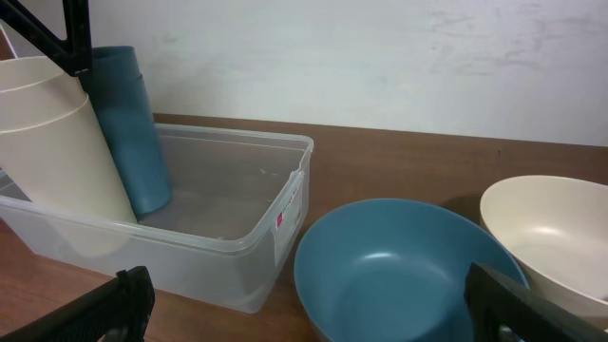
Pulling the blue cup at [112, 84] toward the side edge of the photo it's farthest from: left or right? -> Right
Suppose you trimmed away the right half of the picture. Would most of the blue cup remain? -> Yes
